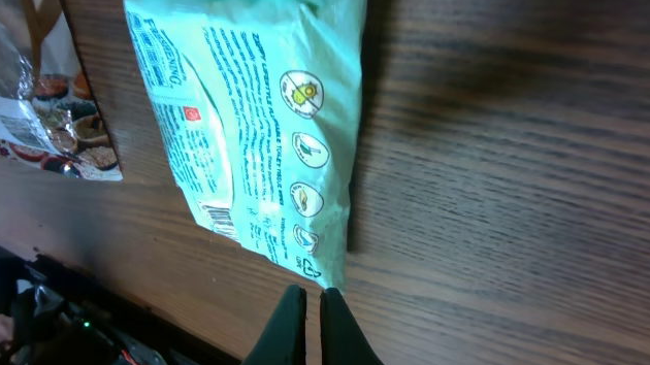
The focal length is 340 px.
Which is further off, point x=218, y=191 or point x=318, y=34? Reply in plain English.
Given point x=218, y=191 and point x=318, y=34, the farther one from the lens is point x=218, y=191.
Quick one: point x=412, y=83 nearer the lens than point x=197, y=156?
yes
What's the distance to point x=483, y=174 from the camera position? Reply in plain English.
From where the picture was taken, point x=483, y=174 is about 4.1 inches away.
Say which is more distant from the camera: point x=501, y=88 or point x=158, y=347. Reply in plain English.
Of point x=501, y=88 and point x=158, y=347, the more distant from the viewpoint is point x=158, y=347.
